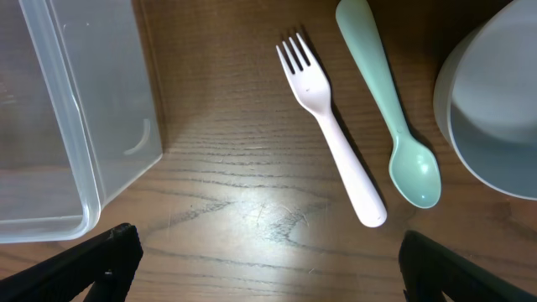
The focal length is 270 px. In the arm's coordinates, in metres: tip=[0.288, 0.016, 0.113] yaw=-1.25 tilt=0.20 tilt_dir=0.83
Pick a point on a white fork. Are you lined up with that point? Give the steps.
White fork: pixel (308, 82)
Going straight down, the gripper lands at: (282, 153)
Error right in the image ~ 0.018 m
Error up in the image ~ 0.056 m
Image right, in the arm's axes = (cos(yaw), sin(yaw)) = (cos(-1.25), sin(-1.25)) = (0.315, -0.949)
Image up, in the arm's axes = (-sin(yaw), cos(yaw)) = (0.949, 0.315)
Move = error right * image right + error up * image up = 0.018 * (0.315, -0.949) + 0.056 * (0.949, 0.315) = (0.059, 0.001) m
Goal = tip + move = (0.288, 0.016) + (0.059, 0.001) = (0.347, 0.017) m
Distance to move = sqrt(0.059**2 + 0.001**2) = 0.059 m
Lined up (within 0.02 m)? 0.059 >= 0.02, so no
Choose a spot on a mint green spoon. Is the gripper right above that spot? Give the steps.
Mint green spoon: pixel (414, 173)
Going straight down, the gripper lands at: (282, 153)
Error right in the image ~ 0.099 m
Error up in the image ~ -0.009 m
Image right, in the arm's axes = (cos(yaw), sin(yaw)) = (cos(-1.25), sin(-1.25)) = (0.315, -0.949)
Image up, in the arm's axes = (-sin(yaw), cos(yaw)) = (0.949, 0.315)
Move = error right * image right + error up * image up = 0.099 * (0.315, -0.949) + (-0.009) * (0.949, 0.315) = (0.023, -0.097) m
Goal = tip + move = (0.288, 0.016) + (0.023, -0.097) = (0.311, -0.081) m
Distance to move = sqrt(0.023**2 + (-0.097)**2) = 0.100 m
Lined up (within 0.02 m)? 0.100 >= 0.02, so no
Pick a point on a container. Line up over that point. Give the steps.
Container: pixel (485, 89)
Going straight down, the gripper lands at: (282, 153)
Error right in the image ~ 0.139 m
Error up in the image ~ 0.053 m
Image right, in the arm's axes = (cos(yaw), sin(yaw)) = (cos(-1.25), sin(-1.25)) = (0.315, -0.949)
Image up, in the arm's axes = (-sin(yaw), cos(yaw)) = (0.949, 0.315)
Move = error right * image right + error up * image up = 0.139 * (0.315, -0.949) + 0.053 * (0.949, 0.315) = (0.094, -0.115) m
Goal = tip + move = (0.288, 0.016) + (0.094, -0.115) = (0.382, -0.099) m
Distance to move = sqrt(0.094**2 + (-0.115)**2) = 0.149 m
Lined up to begin with (within 0.02 m)? 0.149 >= 0.02, so no
